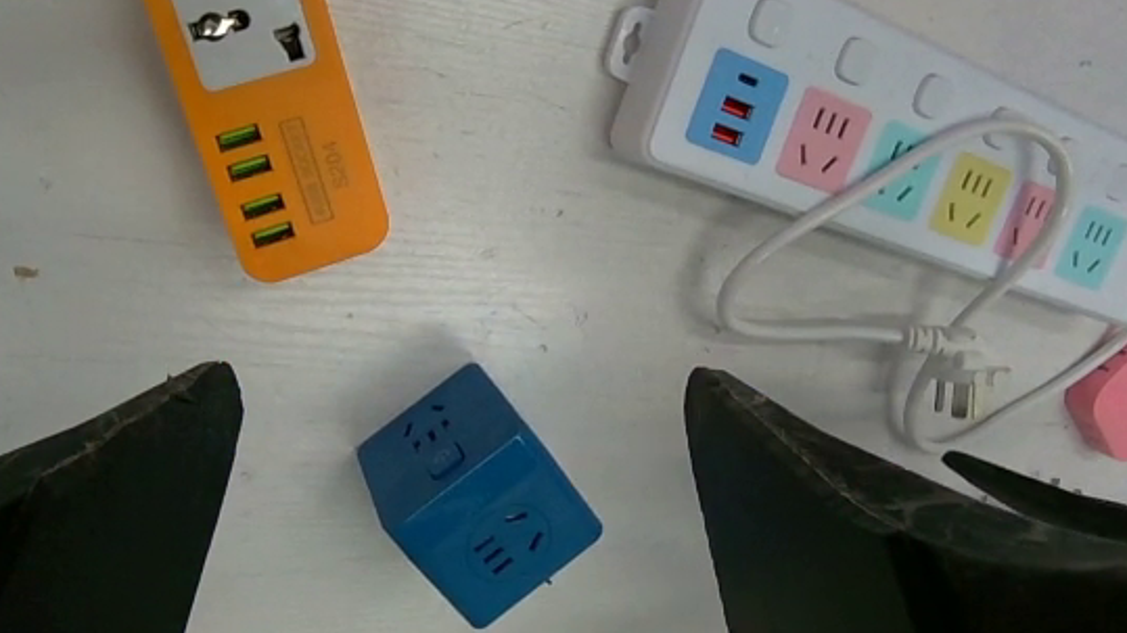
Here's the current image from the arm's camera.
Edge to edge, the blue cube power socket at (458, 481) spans 5.7 cm.
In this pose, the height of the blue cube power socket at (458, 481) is 6.0 cm.
